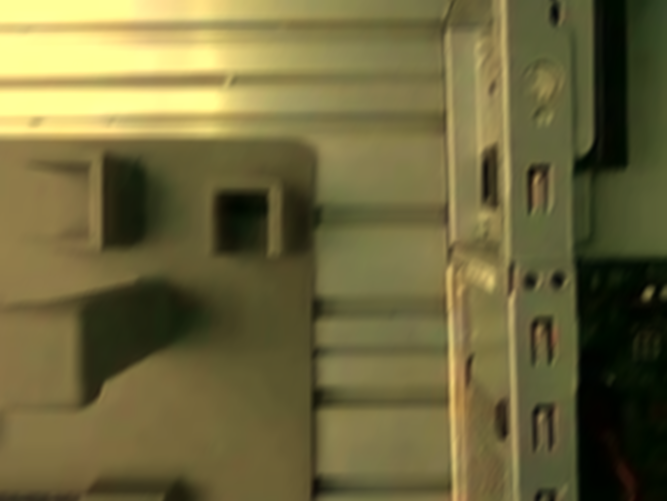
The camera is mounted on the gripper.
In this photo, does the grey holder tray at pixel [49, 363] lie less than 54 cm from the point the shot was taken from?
Yes.

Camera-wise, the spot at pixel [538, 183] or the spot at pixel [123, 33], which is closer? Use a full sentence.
For the spot at pixel [538, 183] versus the spot at pixel [123, 33], closer to the camera is the spot at pixel [538, 183].

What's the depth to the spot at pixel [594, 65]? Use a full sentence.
The camera depth at the spot at pixel [594, 65] is 22.5 cm.

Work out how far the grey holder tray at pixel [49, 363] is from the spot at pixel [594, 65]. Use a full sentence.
The grey holder tray at pixel [49, 363] and the spot at pixel [594, 65] sit about 16.8 cm from each other.

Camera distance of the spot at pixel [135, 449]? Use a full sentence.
Relative to the camera, the spot at pixel [135, 449] sits at a depth of 40.1 cm.

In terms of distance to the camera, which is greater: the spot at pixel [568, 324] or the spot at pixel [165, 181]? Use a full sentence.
Measured from the camera, the farther of the spot at pixel [568, 324] and the spot at pixel [165, 181] is the spot at pixel [165, 181].

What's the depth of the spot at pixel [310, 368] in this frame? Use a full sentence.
The estimated depth of the spot at pixel [310, 368] from the camera is 39.9 cm.

